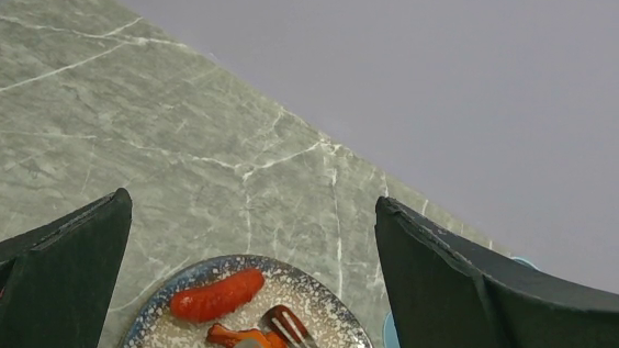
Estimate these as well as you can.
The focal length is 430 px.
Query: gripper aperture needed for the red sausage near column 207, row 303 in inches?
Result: About 1.1 inches across.
